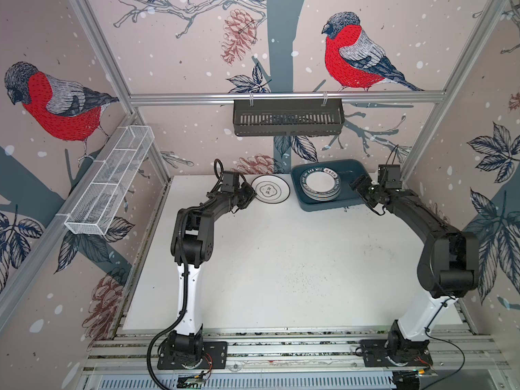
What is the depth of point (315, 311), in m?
0.834
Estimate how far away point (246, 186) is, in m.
0.992
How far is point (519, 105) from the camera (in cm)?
65.7
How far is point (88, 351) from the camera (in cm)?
74.8
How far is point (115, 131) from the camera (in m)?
0.883
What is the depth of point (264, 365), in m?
0.731
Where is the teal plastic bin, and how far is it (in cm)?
(307, 203), 107.6 cm
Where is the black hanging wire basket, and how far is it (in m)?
(272, 117), 1.075 m
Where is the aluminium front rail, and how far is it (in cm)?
(250, 351), 75.6 cm
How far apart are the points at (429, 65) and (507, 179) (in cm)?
46.6
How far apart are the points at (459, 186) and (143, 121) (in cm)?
123.1
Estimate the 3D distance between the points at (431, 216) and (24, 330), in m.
0.983
